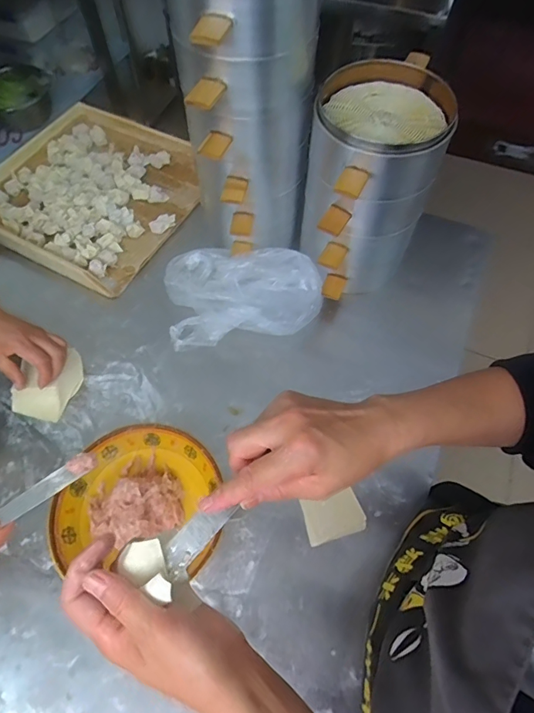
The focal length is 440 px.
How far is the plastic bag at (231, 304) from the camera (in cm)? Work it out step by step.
Edges: (171, 301), (321, 280)
Actual span ≈ 24.4 cm
Span in pixels = √((321 − 171)² + (301 − 280)²) = 151 px
Distance = focal length × actual span / span in pixels = 440 × 24.4 / 151 = 71.1 cm
